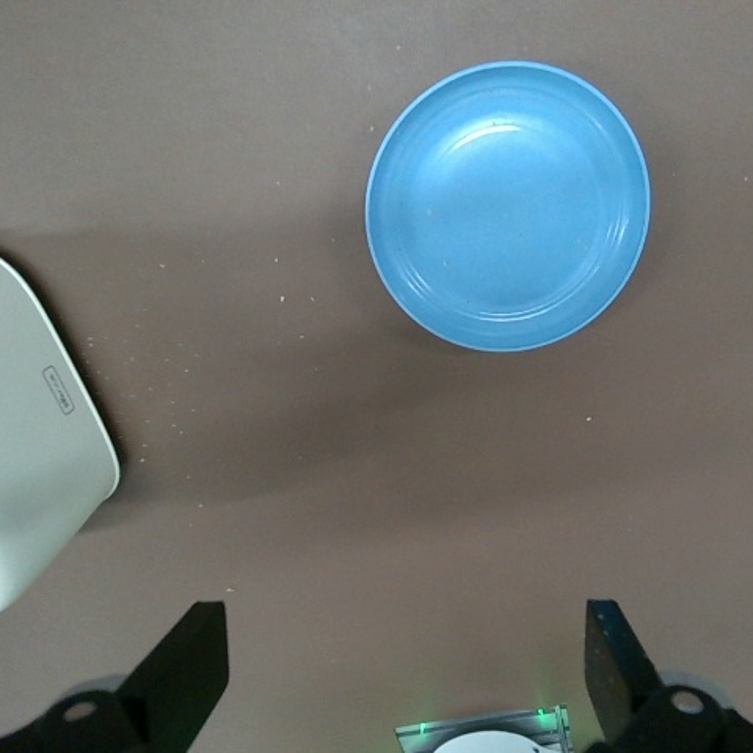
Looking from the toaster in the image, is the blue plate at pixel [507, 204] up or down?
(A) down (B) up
B
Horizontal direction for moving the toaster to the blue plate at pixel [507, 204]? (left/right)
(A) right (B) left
A
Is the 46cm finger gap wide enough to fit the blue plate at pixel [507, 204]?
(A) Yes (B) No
A
